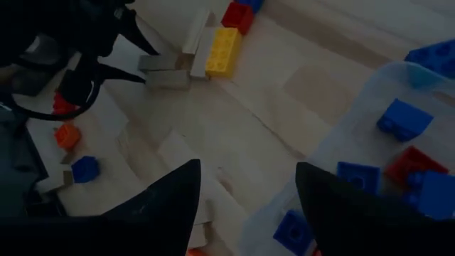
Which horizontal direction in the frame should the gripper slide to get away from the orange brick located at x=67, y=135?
Right.
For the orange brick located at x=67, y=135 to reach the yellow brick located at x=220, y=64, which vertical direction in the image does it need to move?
Up.
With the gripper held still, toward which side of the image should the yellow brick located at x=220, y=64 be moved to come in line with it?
Right.
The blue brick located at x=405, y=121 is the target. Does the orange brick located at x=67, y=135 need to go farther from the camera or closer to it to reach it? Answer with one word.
Closer.
